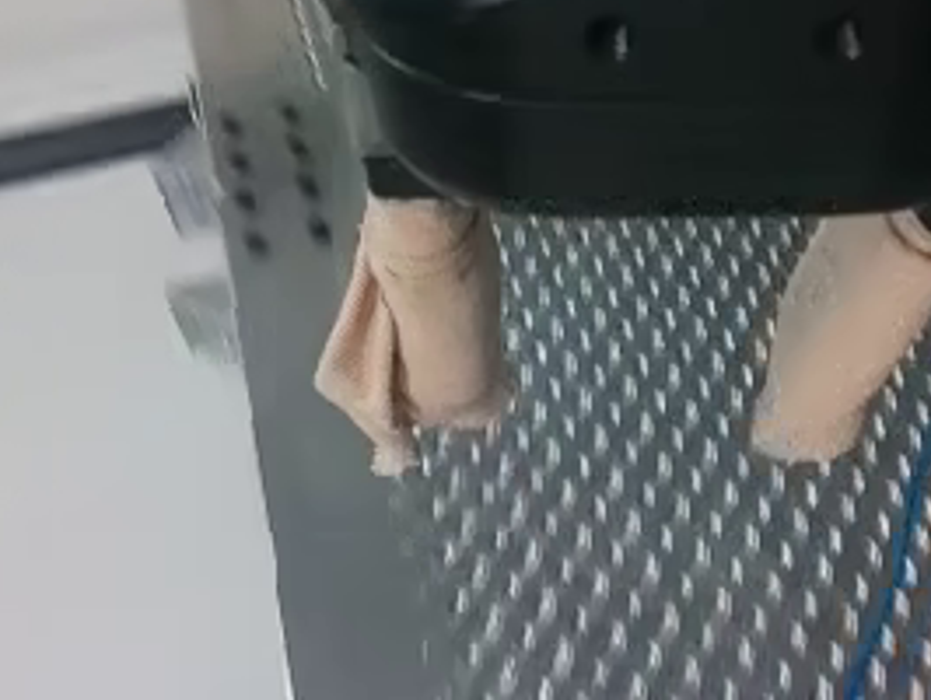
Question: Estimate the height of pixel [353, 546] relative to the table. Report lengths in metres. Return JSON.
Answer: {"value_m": 0.000}

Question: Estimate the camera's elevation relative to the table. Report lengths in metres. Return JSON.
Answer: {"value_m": 0.366}

